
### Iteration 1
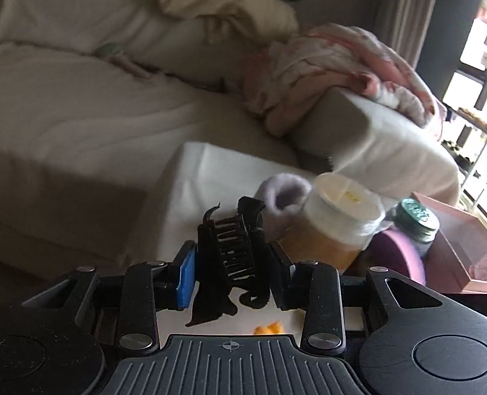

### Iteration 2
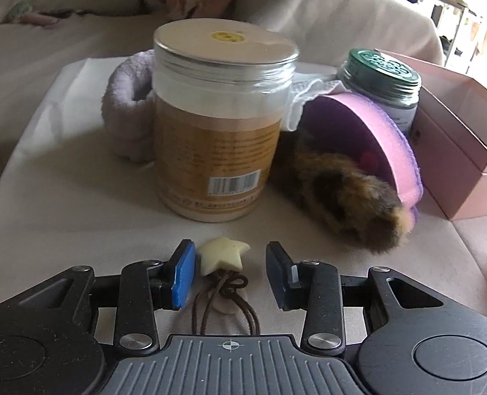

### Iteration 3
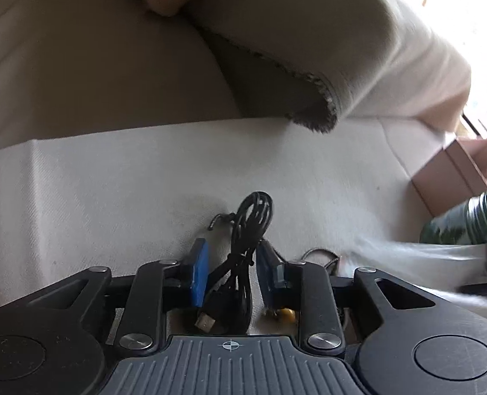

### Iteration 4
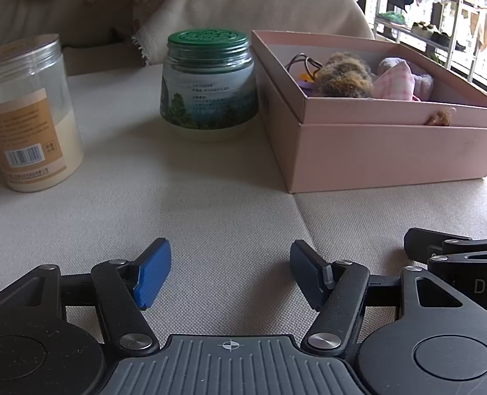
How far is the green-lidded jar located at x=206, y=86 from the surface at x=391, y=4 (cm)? 270.2
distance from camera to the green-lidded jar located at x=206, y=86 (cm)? 22.1
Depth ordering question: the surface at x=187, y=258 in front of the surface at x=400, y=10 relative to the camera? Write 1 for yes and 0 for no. 1
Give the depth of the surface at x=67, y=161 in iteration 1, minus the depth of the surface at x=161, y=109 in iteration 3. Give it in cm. 17.3
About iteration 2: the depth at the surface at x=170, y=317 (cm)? 14.4
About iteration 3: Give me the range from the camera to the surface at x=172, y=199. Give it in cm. 17.6
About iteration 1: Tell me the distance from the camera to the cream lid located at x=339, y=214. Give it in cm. 26.2
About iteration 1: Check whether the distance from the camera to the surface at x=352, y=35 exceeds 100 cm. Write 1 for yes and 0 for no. 0
